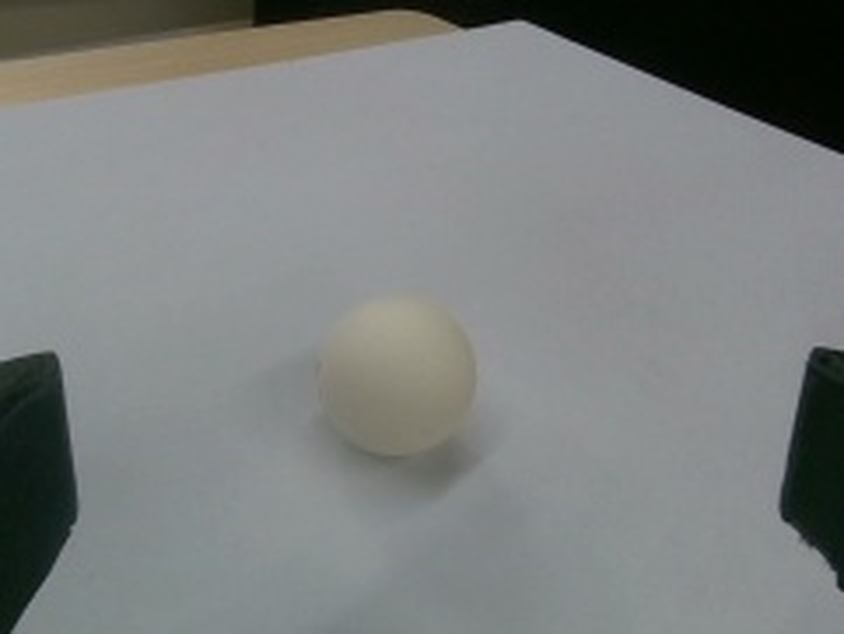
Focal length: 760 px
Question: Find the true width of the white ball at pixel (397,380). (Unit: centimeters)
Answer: Approximately 3.7 cm

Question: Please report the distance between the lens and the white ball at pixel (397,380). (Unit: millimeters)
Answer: Approximately 176 mm

